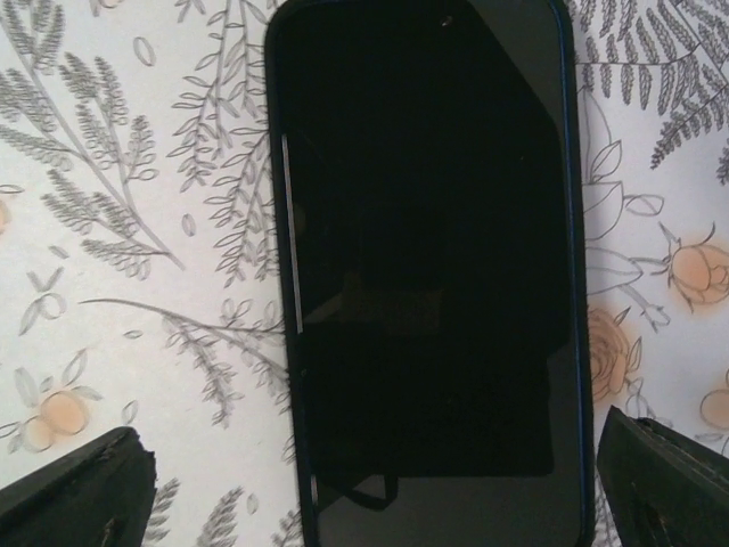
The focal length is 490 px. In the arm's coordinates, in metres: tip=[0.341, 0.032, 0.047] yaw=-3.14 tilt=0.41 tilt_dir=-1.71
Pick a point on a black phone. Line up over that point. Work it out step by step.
Black phone: at (422, 86)
Spot straight below the gripper: (379, 402)
Error right in the picture ≈ 0.011 m
Error up in the picture ≈ 0.081 m
Picture right, in the arm's axes = (cos(yaw), sin(yaw)) = (cos(-3.14), sin(-3.14)) = (-1.000, -0.002)
Picture up, in the arm's axes = (-sin(yaw), cos(yaw)) = (0.002, -1.000)
Move = error right · picture right + error up · picture up = 0.011 · (-1.000, -0.002) + 0.081 · (0.002, -1.000) = (-0.011, -0.081) m
Target = tip + move = (0.341, 0.032) + (-0.011, -0.081) = (0.330, -0.049) m
Length of the move = √((-0.011)² + (-0.081)²) = 0.082 m
Lined up before moving (within 0.02 m)? 0.082 ≥ 0.02, so no
